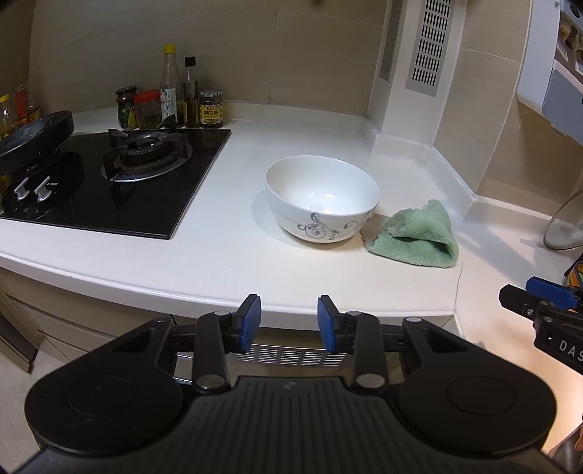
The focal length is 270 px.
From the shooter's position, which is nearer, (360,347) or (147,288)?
(360,347)

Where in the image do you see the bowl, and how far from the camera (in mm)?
(323, 198), 427 mm

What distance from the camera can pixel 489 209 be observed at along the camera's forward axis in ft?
1.427

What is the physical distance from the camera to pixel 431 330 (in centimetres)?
8.7

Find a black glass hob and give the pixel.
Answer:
(120, 196)

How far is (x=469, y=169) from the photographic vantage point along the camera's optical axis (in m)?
0.447

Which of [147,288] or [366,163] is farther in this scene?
[366,163]

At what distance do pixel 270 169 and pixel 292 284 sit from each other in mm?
162

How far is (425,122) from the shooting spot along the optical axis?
563 mm

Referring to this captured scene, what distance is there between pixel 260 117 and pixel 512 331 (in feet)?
2.485

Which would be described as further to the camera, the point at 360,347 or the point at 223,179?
the point at 223,179

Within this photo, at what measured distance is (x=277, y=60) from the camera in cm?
60.0

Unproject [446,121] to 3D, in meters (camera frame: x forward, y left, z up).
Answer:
(0.525, -0.365, 0.289)

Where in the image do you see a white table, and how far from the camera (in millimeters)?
[226,263], 329 millimeters

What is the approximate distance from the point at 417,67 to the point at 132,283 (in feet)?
2.206

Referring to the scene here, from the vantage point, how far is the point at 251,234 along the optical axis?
37.4 cm

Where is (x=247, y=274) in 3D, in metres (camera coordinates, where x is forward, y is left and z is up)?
(0.320, 0.053, -0.037)

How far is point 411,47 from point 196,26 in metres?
0.540

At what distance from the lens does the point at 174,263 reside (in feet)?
1.043

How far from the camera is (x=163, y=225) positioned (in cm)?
35.8
